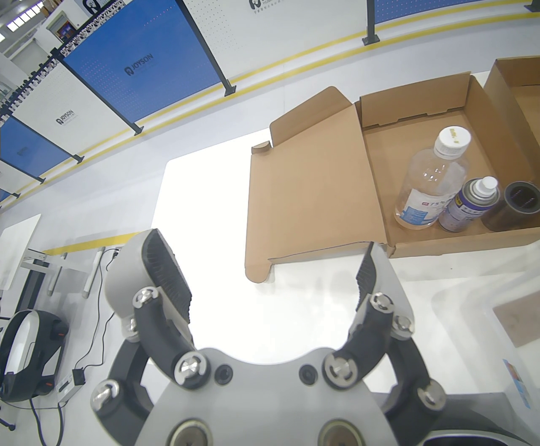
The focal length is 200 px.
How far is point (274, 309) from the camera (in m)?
0.379
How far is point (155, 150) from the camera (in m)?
2.309
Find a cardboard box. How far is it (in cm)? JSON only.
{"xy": [325, 189], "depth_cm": 38.1}
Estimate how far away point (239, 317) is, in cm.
39.7
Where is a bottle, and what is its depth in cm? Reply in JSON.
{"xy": [437, 171], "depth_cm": 22.4}
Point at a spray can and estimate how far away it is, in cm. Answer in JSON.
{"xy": [477, 197], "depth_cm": 23.7}
